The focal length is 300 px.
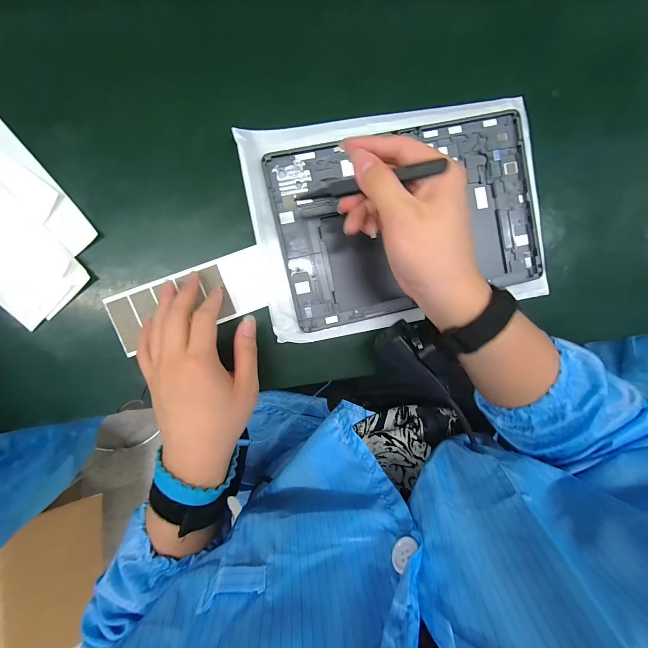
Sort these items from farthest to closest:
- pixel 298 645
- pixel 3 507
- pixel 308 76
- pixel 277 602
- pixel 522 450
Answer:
1. pixel 3 507
2. pixel 308 76
3. pixel 522 450
4. pixel 277 602
5. pixel 298 645

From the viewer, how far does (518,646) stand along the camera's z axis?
138mm

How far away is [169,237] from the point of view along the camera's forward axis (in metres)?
0.282

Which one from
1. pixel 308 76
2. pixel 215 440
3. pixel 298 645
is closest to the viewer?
pixel 298 645

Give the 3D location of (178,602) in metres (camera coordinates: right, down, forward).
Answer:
(-0.089, 0.171, 0.182)

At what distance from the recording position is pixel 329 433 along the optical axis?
298 millimetres

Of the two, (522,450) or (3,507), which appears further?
(3,507)

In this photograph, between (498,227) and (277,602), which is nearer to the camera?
(277,602)

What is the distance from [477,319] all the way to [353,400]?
0.237 m

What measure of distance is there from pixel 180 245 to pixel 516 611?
0.348 metres

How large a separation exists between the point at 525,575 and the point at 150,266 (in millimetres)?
352

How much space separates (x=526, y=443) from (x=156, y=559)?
328 millimetres

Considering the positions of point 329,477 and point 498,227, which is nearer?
point 329,477

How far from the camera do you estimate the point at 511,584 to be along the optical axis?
16.0 centimetres

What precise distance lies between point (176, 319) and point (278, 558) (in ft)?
0.614

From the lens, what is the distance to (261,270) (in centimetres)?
28.2

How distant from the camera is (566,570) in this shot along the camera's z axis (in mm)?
156

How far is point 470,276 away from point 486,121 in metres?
0.200

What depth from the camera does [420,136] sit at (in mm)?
286

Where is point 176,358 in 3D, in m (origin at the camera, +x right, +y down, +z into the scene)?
(-0.112, 0.026, 0.226)

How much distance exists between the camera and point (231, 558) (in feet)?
0.627

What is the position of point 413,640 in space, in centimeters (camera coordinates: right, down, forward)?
(4.2, 15.0, 14.1)

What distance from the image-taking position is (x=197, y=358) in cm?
22.1
